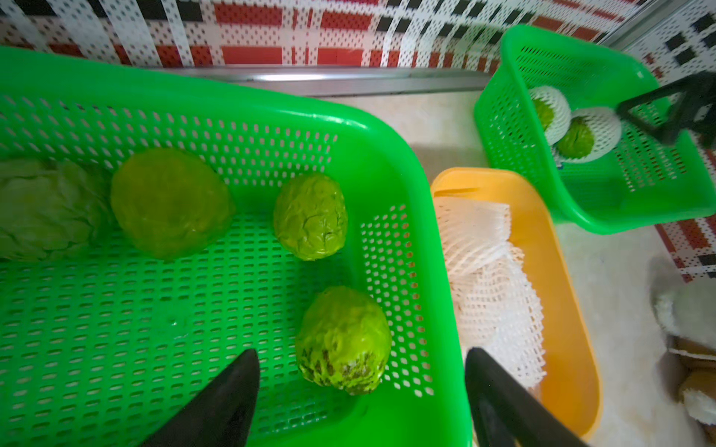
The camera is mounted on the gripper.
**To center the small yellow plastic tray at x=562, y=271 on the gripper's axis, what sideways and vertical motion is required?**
8.5 inches to the right and 3.1 inches down.

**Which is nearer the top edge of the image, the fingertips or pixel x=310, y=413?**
The fingertips.

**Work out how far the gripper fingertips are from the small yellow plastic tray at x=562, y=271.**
Around 10.9 inches.

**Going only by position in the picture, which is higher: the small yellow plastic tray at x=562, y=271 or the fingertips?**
The small yellow plastic tray at x=562, y=271.

